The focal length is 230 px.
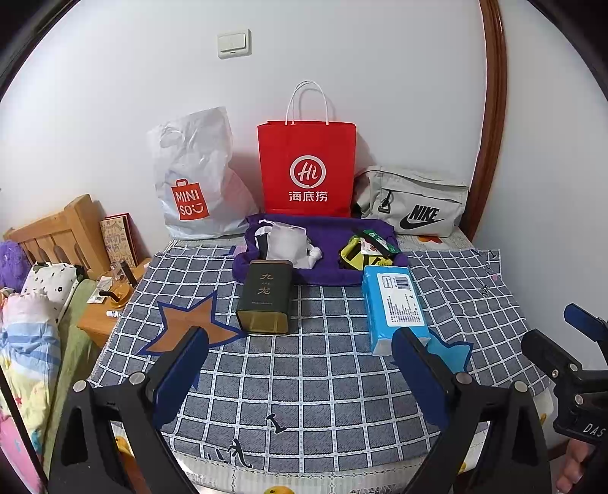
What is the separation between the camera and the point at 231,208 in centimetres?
52.7

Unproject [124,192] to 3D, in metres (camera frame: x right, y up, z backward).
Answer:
(-0.641, 0.260, -0.643)

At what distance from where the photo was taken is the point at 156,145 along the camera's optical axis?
1.316 feet

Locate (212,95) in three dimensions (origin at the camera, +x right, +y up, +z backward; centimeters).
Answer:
(-24.0, 46.4, -48.4)

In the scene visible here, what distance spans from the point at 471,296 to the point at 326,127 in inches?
19.59

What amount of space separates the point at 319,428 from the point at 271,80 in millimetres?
740

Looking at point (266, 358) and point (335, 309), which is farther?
point (335, 309)

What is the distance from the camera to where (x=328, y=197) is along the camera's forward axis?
1.867 ft

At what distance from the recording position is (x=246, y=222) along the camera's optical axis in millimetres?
576

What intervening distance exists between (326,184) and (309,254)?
7.27 inches

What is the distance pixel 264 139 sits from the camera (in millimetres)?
480

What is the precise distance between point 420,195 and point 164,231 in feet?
2.783

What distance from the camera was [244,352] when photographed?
34.6 centimetres

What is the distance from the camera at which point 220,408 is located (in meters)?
0.268

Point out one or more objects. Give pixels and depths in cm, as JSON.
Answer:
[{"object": "checked tablecloth", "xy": [326, 383], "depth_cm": 30.4}]

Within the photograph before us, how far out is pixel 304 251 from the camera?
0.494 m

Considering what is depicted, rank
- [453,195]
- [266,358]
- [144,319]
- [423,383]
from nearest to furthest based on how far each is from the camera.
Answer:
[423,383], [266,358], [144,319], [453,195]

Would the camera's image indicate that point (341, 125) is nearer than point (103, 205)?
Yes
